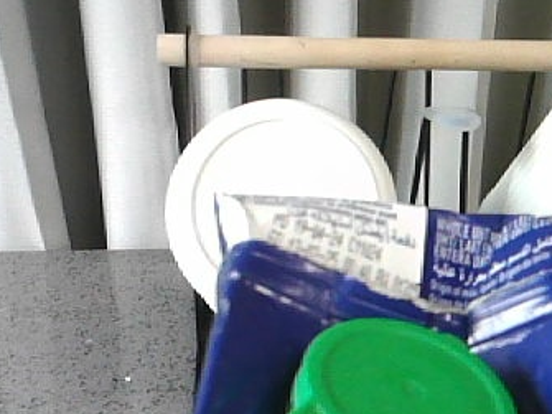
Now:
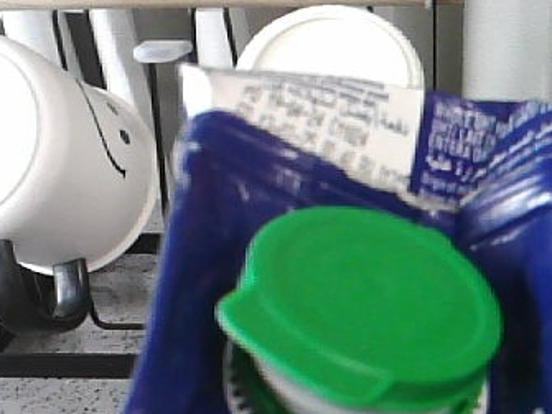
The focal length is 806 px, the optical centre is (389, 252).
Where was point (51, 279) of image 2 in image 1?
hidden
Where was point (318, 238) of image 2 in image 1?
moved
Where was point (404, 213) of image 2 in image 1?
moved
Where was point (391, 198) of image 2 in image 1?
moved
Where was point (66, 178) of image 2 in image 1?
hidden
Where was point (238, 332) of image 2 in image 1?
moved
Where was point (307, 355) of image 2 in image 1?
moved
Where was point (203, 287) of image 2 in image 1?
on the gripper
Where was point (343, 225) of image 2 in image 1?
moved
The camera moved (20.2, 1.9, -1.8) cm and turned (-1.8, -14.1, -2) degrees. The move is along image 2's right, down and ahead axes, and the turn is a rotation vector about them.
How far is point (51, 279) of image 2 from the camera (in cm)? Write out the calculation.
Match in image 1: hidden, so can't triangulate
Depth ≈ 35.0 cm
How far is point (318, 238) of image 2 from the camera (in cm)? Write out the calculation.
Match in image 1: it moved, so can't triangulate
Depth ≈ 8.8 cm
